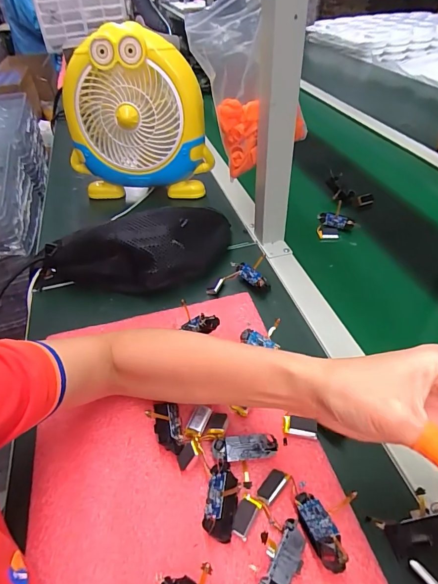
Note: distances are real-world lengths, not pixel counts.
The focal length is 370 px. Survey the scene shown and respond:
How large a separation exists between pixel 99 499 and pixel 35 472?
68 mm

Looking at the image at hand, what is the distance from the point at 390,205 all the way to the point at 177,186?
15.41 inches

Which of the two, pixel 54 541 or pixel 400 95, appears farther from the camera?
pixel 400 95

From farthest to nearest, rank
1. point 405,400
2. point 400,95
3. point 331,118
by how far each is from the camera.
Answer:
point 400,95 → point 331,118 → point 405,400

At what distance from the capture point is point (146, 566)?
0.936 ft

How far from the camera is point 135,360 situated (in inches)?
13.13

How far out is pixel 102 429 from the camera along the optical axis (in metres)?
0.37

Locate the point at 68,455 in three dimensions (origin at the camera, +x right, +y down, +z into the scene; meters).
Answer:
(-0.141, 0.153, 0.348)

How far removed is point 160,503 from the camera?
31.6cm

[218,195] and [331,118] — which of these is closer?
[218,195]

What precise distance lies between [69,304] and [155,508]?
31.6 centimetres

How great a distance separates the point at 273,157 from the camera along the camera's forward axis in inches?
21.10

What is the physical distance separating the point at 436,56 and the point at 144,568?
1927mm

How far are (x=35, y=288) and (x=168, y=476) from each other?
35.2 cm

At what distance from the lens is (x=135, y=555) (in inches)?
11.47

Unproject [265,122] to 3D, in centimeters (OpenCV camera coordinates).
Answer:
(6.6, -24.1, 52.7)

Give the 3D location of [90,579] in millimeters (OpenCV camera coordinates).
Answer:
(-97, 217, 281)

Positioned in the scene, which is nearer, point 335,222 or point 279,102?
point 279,102

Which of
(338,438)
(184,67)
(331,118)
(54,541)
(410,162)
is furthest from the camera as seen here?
(331,118)

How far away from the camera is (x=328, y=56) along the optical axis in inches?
64.44

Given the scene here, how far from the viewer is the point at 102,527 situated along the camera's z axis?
30.5 cm

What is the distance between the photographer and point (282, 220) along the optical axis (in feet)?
2.04

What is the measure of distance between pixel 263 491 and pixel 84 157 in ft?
2.05
